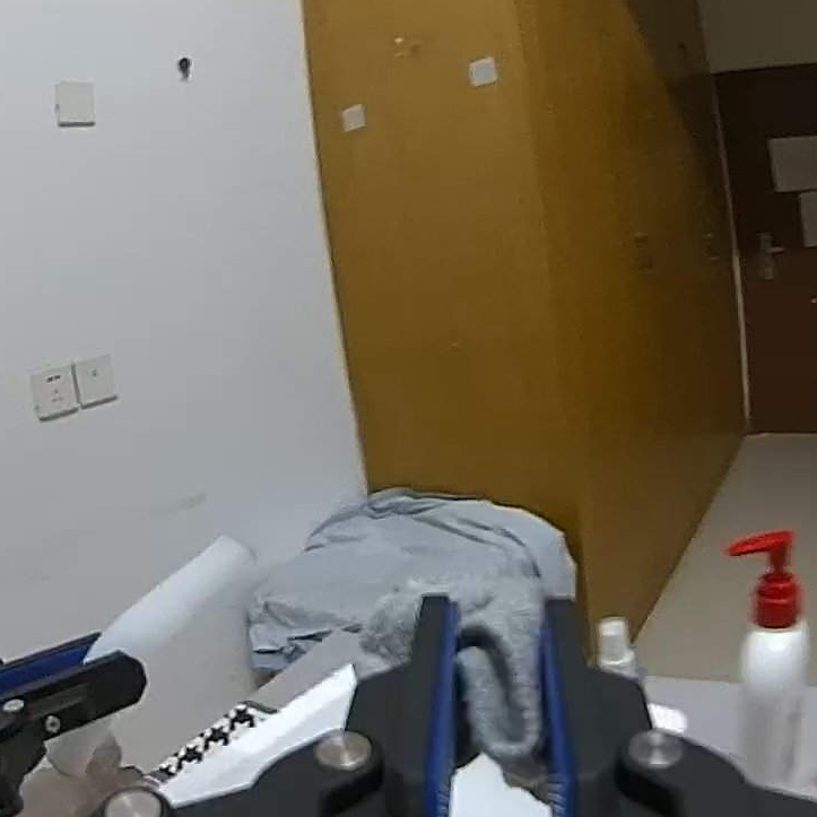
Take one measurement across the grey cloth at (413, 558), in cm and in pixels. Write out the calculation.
True size ~ 66.2 cm
Edges: (252, 600), (550, 524)
Apparent size = sqrt((550 - 252)**2 + (600 - 524)**2) = 308 px
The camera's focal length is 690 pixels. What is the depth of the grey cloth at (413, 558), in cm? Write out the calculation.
Distance from the camera = focal length * true size / apparent size = 690 * 66.2 / 308 = 148.3 cm
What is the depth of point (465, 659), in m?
0.111
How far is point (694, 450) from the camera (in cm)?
259.5
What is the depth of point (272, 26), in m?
1.413
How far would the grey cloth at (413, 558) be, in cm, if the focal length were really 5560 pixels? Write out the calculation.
Distance from the camera = focal length * true size / apparent size = 5560 * 66.2 / 308 = 1195.0 cm
